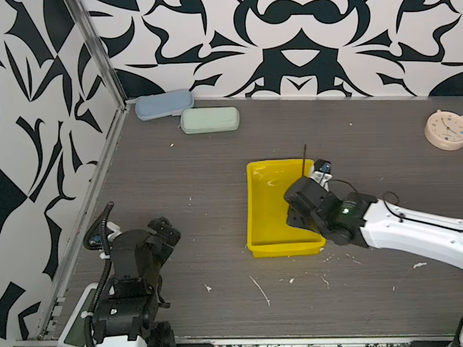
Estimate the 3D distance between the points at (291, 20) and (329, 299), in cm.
73.8
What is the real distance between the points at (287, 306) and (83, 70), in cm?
85.1
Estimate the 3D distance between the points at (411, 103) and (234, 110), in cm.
60.0
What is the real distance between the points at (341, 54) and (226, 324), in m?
0.800
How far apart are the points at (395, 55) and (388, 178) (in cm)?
39.5
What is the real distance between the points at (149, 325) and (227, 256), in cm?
33.7
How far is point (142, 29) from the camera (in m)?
1.078
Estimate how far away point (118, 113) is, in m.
1.277
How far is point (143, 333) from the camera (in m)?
0.567
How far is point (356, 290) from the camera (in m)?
0.855
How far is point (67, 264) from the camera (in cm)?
93.8
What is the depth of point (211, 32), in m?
1.089
